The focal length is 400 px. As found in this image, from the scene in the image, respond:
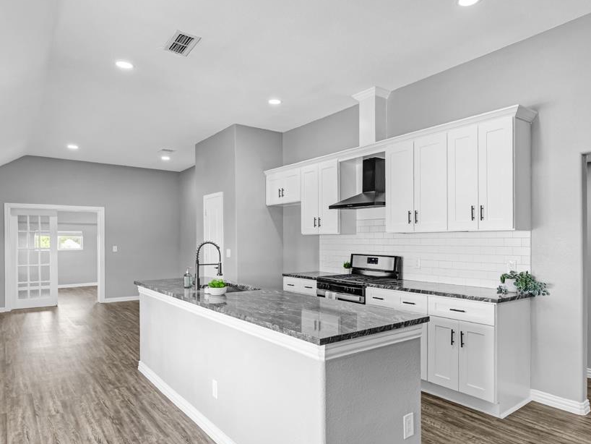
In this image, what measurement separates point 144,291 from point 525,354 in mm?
3559

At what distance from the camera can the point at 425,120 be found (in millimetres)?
4145

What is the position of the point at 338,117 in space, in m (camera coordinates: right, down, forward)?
(0.58, -1.36, 5.34)

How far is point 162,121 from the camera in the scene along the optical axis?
5921 mm

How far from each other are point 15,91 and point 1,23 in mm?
1732

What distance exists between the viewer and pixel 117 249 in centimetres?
918

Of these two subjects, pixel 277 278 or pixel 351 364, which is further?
pixel 277 278

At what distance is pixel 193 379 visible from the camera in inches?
122

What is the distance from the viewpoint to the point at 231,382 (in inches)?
101

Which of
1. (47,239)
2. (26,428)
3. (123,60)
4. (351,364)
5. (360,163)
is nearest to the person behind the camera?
(351,364)

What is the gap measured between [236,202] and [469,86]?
3.33 metres

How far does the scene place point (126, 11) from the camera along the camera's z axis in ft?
10.3

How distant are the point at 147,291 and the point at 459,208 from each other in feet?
10.0

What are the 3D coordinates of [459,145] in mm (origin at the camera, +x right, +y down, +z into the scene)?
(1425, -660, 3444)

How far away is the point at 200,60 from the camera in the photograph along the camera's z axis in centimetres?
394

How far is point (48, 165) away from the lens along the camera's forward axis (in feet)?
27.7

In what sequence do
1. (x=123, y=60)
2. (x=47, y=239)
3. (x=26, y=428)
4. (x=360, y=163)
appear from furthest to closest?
1. (x=47, y=239)
2. (x=360, y=163)
3. (x=123, y=60)
4. (x=26, y=428)

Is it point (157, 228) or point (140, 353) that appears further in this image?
point (157, 228)

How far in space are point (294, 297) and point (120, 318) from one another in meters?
5.39

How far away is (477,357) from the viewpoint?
2.98m

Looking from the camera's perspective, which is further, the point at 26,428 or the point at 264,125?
the point at 264,125

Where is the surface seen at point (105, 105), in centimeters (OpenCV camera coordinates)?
(-234, -144, 528)

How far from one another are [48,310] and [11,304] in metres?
0.62
